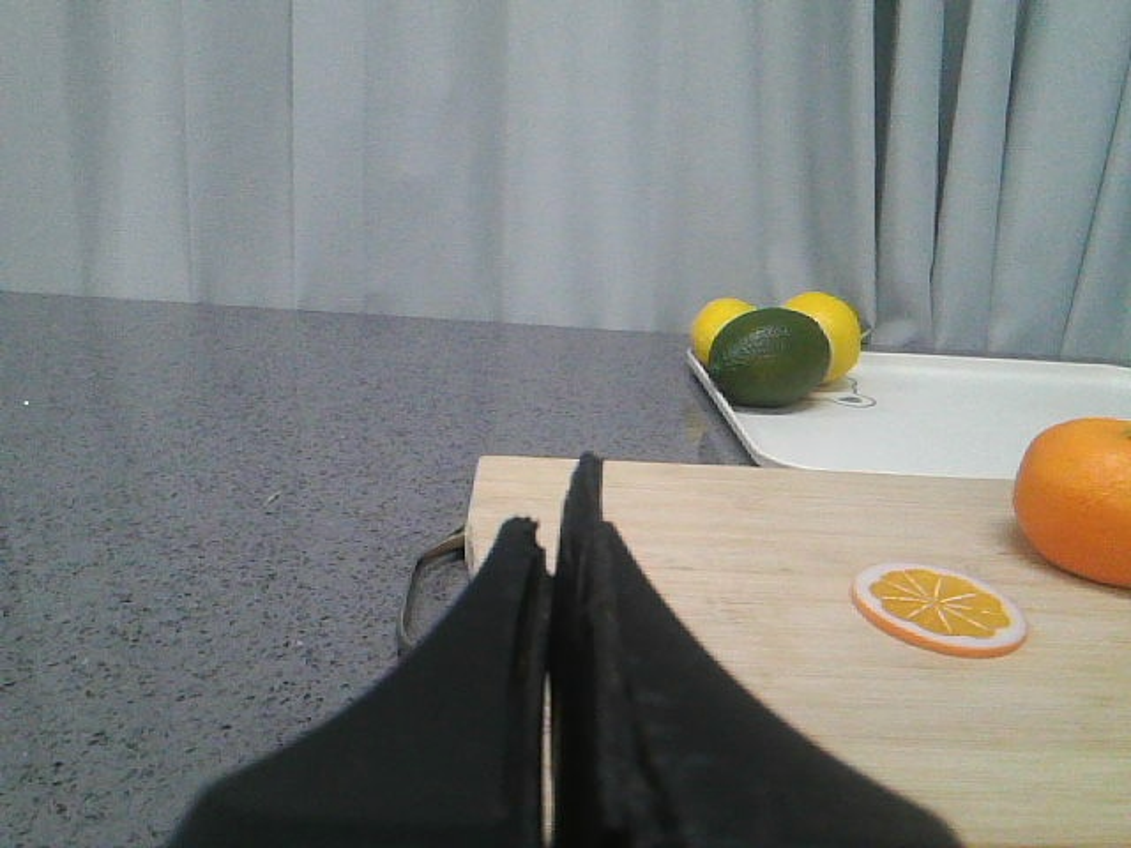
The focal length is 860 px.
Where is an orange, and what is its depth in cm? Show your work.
Position in the image: (1073, 476)
Edges: (1071, 421), (1071, 571)
Span in pixels = 571 - 421 = 150 px
Actual span ~ 6.1 cm
Distance from the camera = focal length * actual span / span in pixels = 860 * 6.1 / 150 = 35.0 cm
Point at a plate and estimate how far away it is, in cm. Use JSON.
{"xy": [909, 414], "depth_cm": 59.2}
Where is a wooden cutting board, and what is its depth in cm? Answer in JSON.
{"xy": [1011, 742], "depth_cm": 24.8}
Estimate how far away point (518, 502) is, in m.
0.379
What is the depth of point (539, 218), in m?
0.765
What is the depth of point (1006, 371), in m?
0.716
